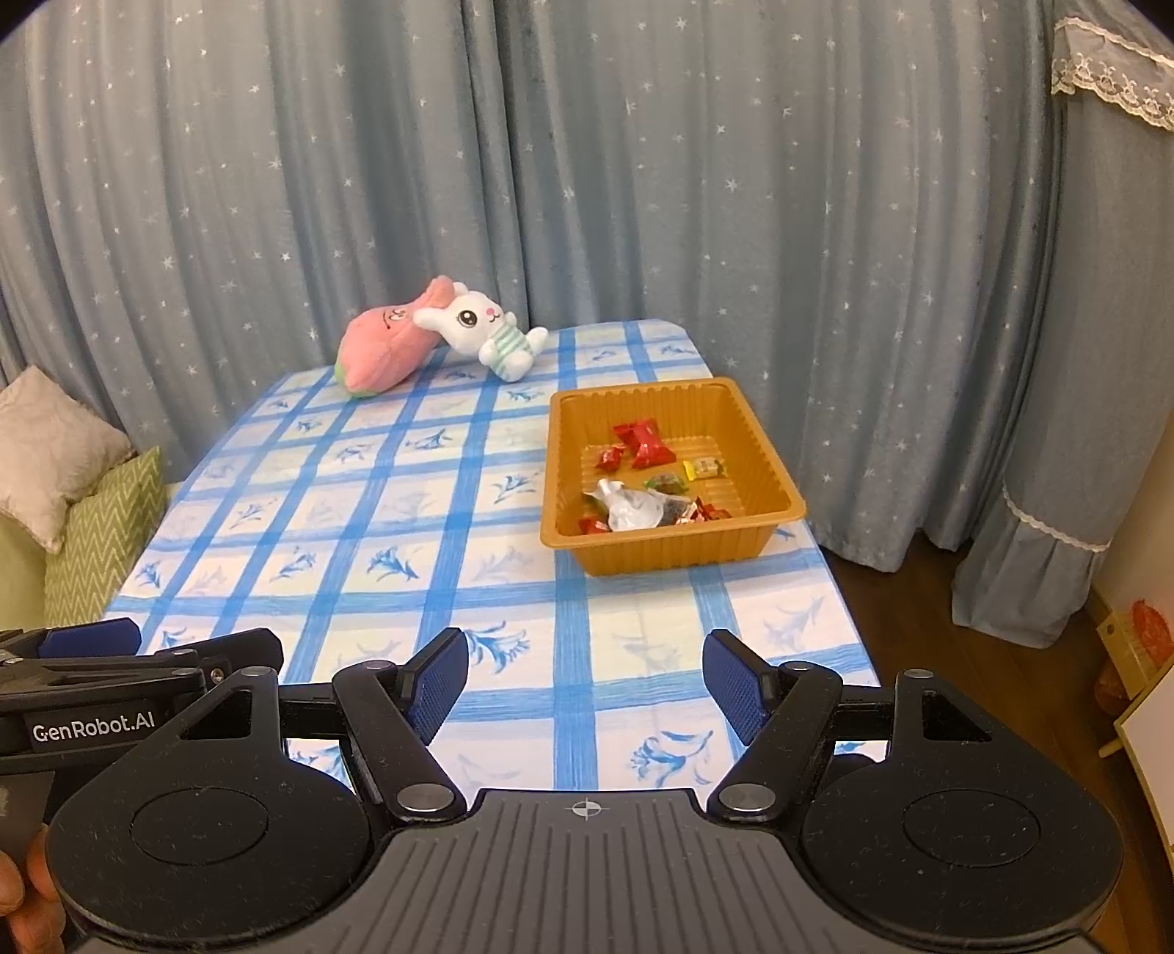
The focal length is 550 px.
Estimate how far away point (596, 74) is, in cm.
75.4
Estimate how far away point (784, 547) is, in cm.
47.7
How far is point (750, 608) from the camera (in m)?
0.43
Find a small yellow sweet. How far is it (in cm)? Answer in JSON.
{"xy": [705, 467], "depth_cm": 58.0}
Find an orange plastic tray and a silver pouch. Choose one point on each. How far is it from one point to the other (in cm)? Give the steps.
Orange plastic tray: at (764, 448), depth: about 49.6 cm
Silver pouch: at (628, 507), depth: about 49.7 cm
Difference across the image: about 14.0 cm
Depth difference = 49.7 - 49.6 = 0.1 cm
Total distance = sqrt(difference across the image^2 + depth difference^2) = sqrt(14.0^2 + 0.1^2) = 14.0 cm
